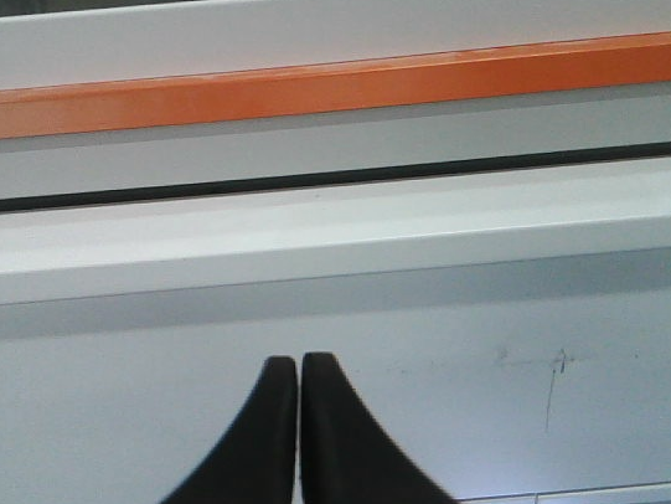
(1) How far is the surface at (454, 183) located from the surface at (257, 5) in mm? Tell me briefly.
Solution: Around 143 millimeters.
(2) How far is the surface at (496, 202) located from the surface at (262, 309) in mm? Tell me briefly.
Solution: Around 139 millimeters.
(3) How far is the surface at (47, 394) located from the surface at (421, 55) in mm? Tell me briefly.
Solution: Around 290 millimeters.
